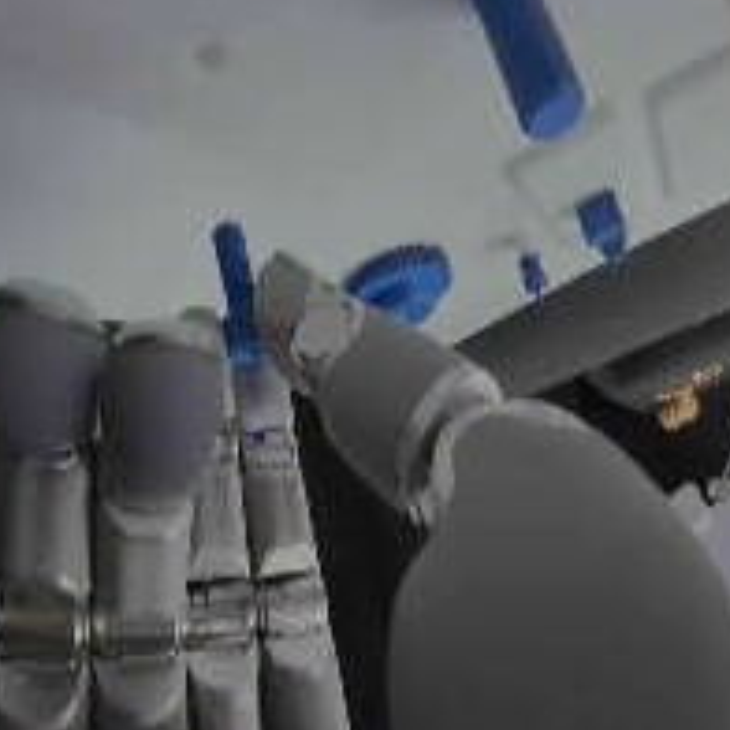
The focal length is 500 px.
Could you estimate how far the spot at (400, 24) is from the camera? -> 13.5 centimetres
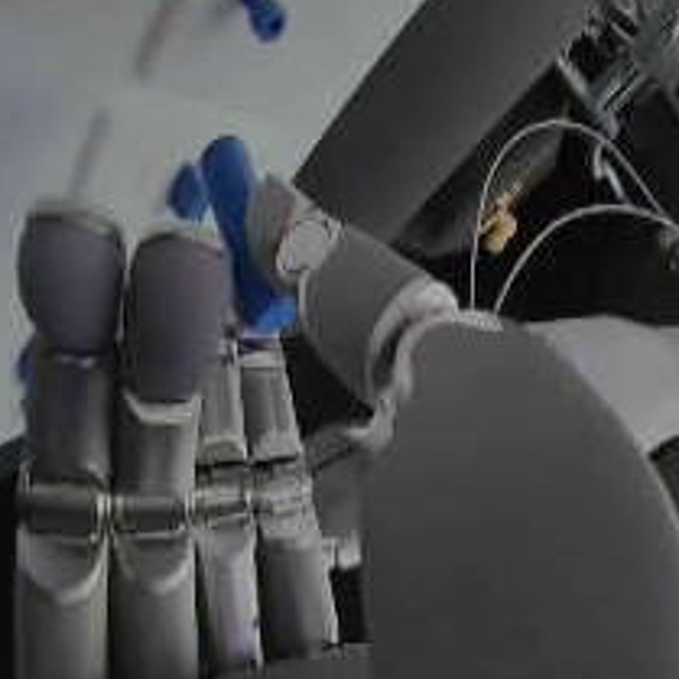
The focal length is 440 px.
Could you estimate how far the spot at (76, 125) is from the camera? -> 14.3 centimetres
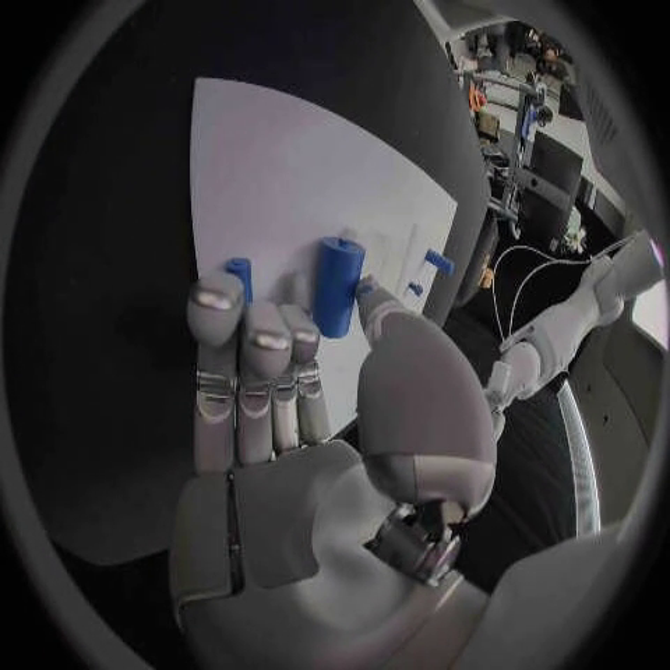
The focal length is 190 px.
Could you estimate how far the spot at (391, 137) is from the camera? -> 12.1 centimetres
